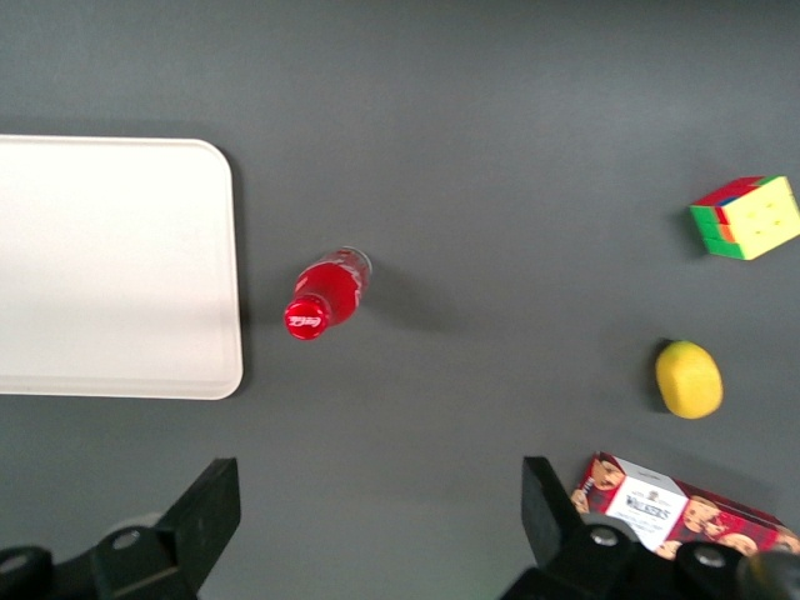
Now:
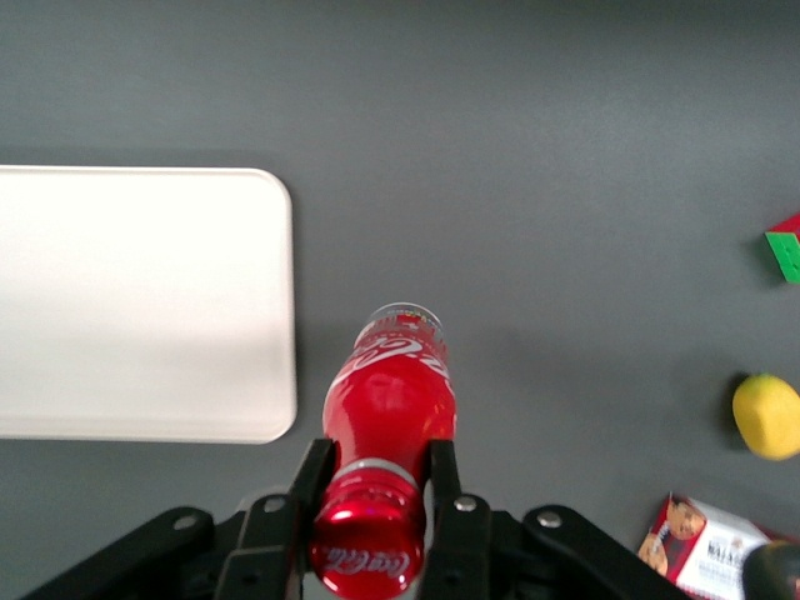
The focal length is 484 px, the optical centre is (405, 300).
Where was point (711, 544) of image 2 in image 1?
[630, 495]
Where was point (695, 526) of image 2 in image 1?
[615, 481]
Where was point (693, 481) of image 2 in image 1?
[617, 441]
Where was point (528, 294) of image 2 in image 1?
[462, 262]
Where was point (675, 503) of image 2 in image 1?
[599, 460]
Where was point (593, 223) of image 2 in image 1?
[524, 194]
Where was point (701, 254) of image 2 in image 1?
[629, 225]
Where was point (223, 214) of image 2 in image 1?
[169, 183]
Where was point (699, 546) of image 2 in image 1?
[618, 498]
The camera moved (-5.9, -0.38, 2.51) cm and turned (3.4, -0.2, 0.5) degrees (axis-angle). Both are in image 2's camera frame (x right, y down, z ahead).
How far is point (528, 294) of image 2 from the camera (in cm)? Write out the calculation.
In image 1: (462, 262)
Lens distortion: small
Without the rotation = (462, 262) rotated by (-3.4, 0.2, -0.5) degrees = (463, 290)
Parallax in x = 463 − 528 = -65 px
Pixels from centre = 463 − 405 = 58 px
Depth = (focal length × move right − pixels from centre × move ahead) / parallax = (484 × (-5.9) − 58 × 2.51) / (-65) = (-2855.6 − 145.58) / (-65) = -3001.18 / (-65) = 46.2 cm
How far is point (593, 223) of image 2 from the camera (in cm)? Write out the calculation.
In image 1: (524, 194)
Lens distortion: small
Without the rotation = (524, 194) rotated by (-3.4, 0.2, -0.5) degrees = (524, 223)
Parallax in x = 524 − 593 = -69 px
Pixels from centre = 524 − 405 = 119 px
Depth = (focal length × move right − pixels from centre × move ahead) / parallax = (484 × (-5.9) − 119 × 2.51) / (-69) = (-2855.6 − 298.69) / (-69) = -3154.29 / (-69) = 45.7 cm
